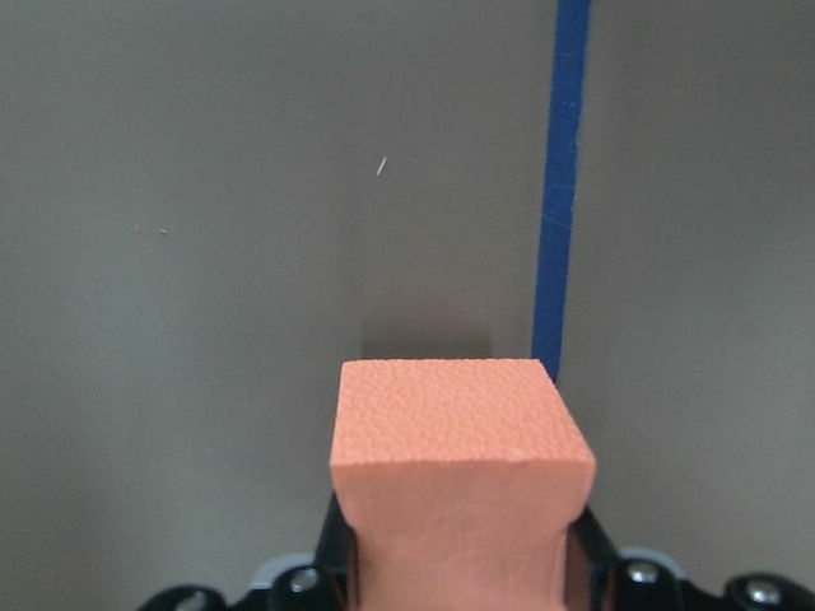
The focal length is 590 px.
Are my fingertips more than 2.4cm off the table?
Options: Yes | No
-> Yes
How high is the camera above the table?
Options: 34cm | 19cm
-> 19cm
